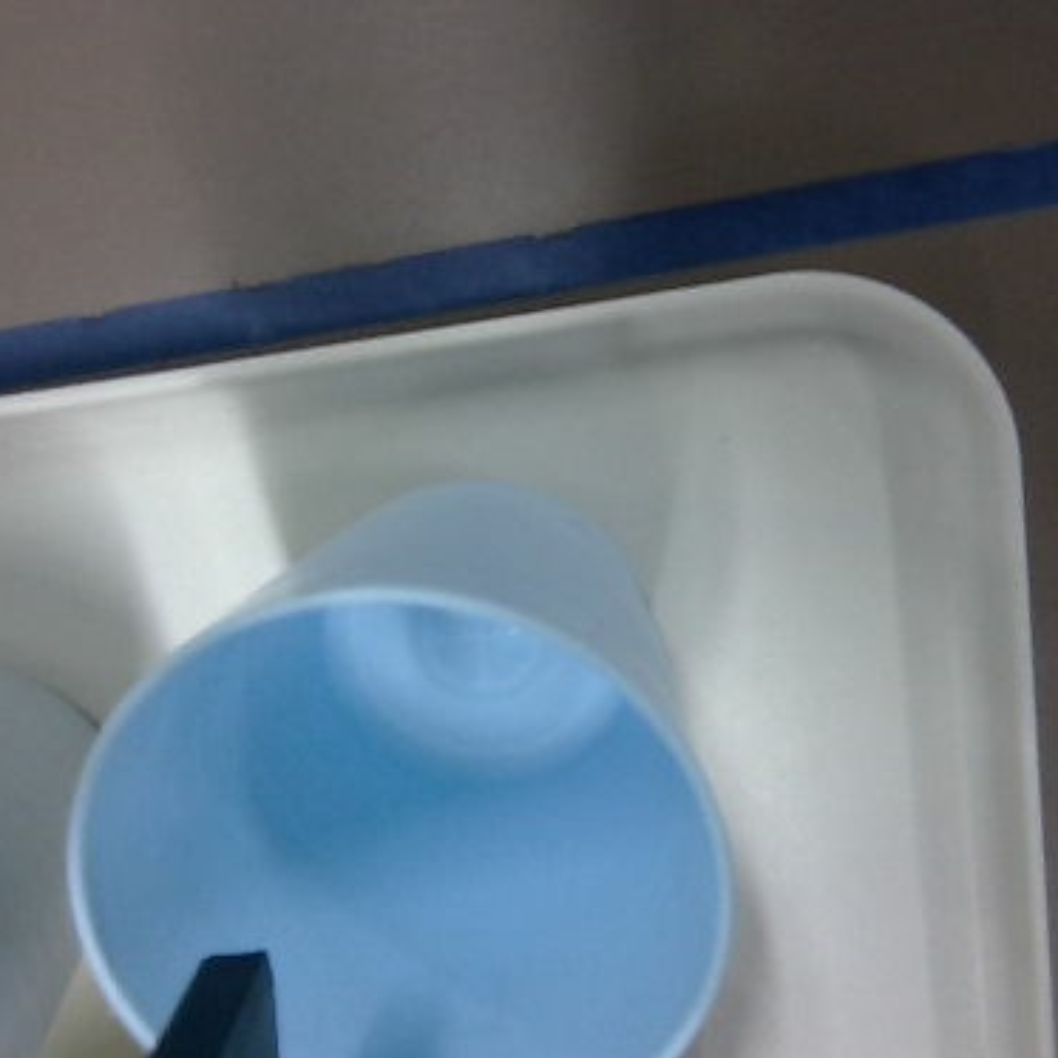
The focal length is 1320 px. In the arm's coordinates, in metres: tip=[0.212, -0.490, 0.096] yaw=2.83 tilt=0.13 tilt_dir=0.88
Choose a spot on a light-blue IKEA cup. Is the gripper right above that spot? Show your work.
Light-blue IKEA cup: pixel (409, 781)
Going straight down, the gripper lands at: (669, 975)
Error right in the picture: about -0.042 m
Error up in the picture: about -0.003 m
Picture right, in the arm's axes = (cos(yaw), sin(yaw)) = (cos(2.83), sin(2.83)) = (-0.952, 0.307)
Picture up, in the arm's axes = (-sin(yaw), cos(yaw)) = (-0.307, -0.952)
Move = error right * picture right + error up * picture up = -0.042 * (-0.952, 0.307) + (-0.003) * (-0.307, -0.952) = (0.041, -0.010) m
New position = tip + move = (0.212, -0.490) + (0.041, -0.010) = (0.253, -0.500) m
Length of the move = sqrt(0.041^2 + (-0.010)^2) = 0.042 m
Lined up (within 0.02 m)? 0.042 >= 0.02, so no
